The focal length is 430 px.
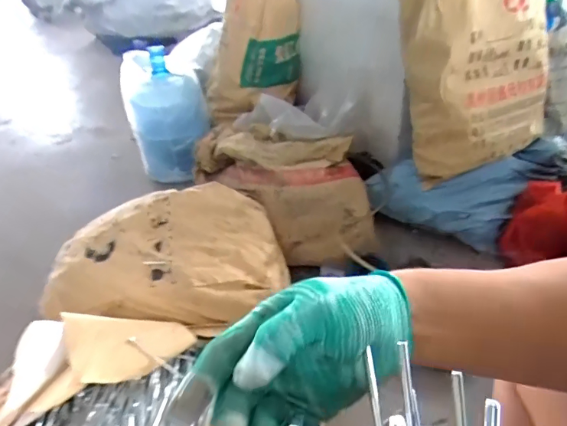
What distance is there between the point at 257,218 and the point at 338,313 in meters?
0.775

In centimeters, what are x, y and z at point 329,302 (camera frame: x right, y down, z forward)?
(2.8, 5.5, 26.2)

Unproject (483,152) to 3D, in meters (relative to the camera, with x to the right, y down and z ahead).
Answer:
(0.519, -0.158, 1.105)

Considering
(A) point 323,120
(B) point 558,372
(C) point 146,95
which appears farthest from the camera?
(C) point 146,95

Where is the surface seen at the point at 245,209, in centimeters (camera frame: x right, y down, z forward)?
(-9.1, -0.8, 101.5)

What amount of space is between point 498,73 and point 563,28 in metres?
0.399

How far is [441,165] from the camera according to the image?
1.130m

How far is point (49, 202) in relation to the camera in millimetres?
1931

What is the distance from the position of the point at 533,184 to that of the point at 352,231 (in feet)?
1.788

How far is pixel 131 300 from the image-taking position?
0.909 meters

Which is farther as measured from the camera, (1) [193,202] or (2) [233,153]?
(2) [233,153]

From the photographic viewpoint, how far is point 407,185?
3.973 ft

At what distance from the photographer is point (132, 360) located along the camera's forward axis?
798mm

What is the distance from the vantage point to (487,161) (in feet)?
3.728

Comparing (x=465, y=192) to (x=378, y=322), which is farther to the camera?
(x=465, y=192)

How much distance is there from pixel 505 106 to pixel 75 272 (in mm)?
1125

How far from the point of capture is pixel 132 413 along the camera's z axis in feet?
2.599

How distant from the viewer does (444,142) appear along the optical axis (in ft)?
3.609

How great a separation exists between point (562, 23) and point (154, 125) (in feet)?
4.397

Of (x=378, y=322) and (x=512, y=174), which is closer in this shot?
(x=378, y=322)

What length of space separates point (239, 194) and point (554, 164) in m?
0.908

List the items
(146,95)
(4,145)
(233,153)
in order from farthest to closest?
(4,145), (146,95), (233,153)

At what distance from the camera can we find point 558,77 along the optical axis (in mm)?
1329
